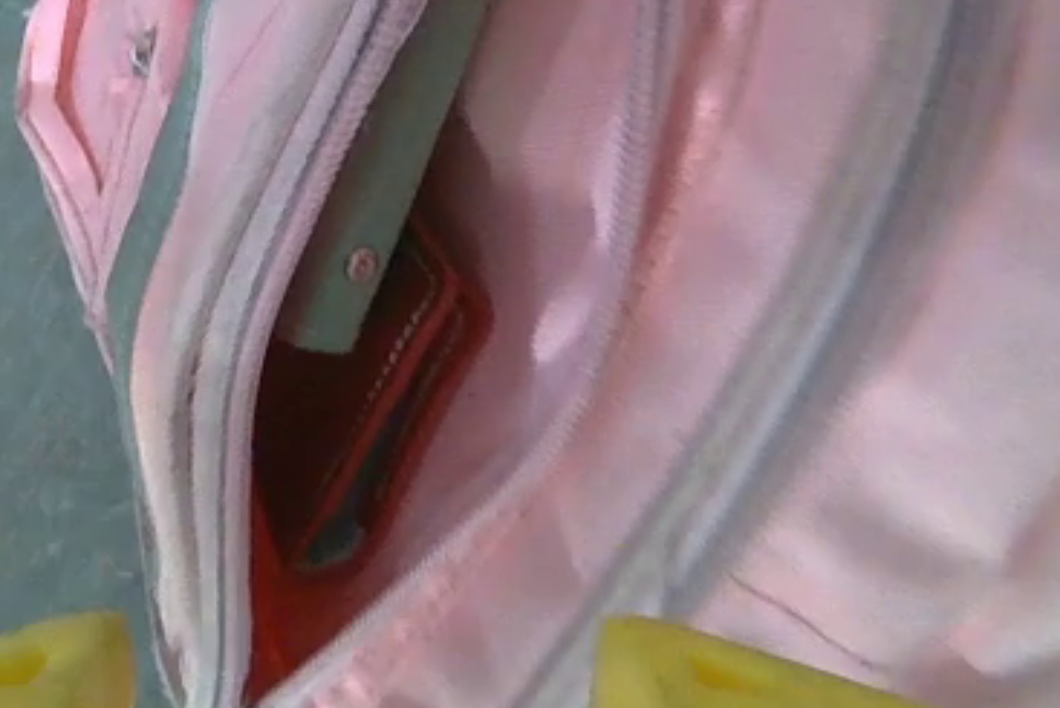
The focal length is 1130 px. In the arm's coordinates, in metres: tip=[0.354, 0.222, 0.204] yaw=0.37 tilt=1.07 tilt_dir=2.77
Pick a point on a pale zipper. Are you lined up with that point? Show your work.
Pale zipper: pixel (677, 556)
Going straight down, the gripper lands at: (976, 580)
Error right in the picture ≈ -0.033 m
Error up in the picture ≈ 0.002 m
Picture right, in the arm's axes = (cos(yaw), sin(yaw)) = (cos(0.37), sin(0.37)) = (0.932, 0.362)
Picture up, in the arm's axes = (-sin(yaw), cos(yaw)) = (-0.362, 0.932)
Move = error right × picture right + error up × picture up = -0.033 × (0.932, 0.362) + 0.002 × (-0.362, 0.932) = (-0.031, -0.010) m
Target = tip + move = (0.354, 0.222) + (-0.031, -0.010) = (0.323, 0.212) m
Length of the move = √((-0.031)² + (-0.010)²) = 0.033 m
Lined up (within 0.02 m)? 0.033 ≥ 0.02, so no
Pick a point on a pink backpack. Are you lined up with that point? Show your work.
Pink backpack: pixel (902, 137)
Going straight down, the gripper lands at: (976, 580)
Error right in the picture ≈ 0.004 m
Error up in the picture ≈ 0.058 m
Picture right, in the arm's axes = (cos(yaw), sin(yaw)) = (cos(0.37), sin(0.37)) = (0.932, 0.362)
Picture up, in the arm's axes = (-sin(yaw), cos(yaw)) = (-0.362, 0.932)
Move = error right × picture right + error up × picture up = 0.004 × (0.932, 0.362) + 0.058 × (-0.362, 0.932) = (-0.017, 0.056) m
Target = tip + move = (0.354, 0.222) + (-0.017, 0.056) = (0.337, 0.278) m
Length of the move = √((-0.017)² + 0.056²) = 0.059 m
Lined up (within 0.02 m)? 0.059 ≥ 0.02, so no
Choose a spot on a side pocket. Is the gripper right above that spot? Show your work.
Side pocket: pixel (111, 15)
Going straight down, the gripper lands at: (976, 580)
Error right in the picture ≈ -0.267 m
Error up in the picture ≈ 0.164 m
Picture right, in the arm's axes = (cos(yaw), sin(yaw)) = (cos(0.37), sin(0.37)) = (0.932, 0.362)
Picture up, in the arm's axes = (-sin(yaw), cos(yaw)) = (-0.362, 0.932)
Move = error right × picture right + error up × picture up = -0.267 × (0.932, 0.362) + 0.164 × (-0.362, 0.932) = (-0.308, 0.056) m
Target = tip + move = (0.354, 0.222) + (-0.308, 0.056) = (0.046, 0.278) m
Length of the move = √((-0.308)² + 0.056²) = 0.313 m
Lined up (within 0.02 m)? 0.313 ≥ 0.02, so no
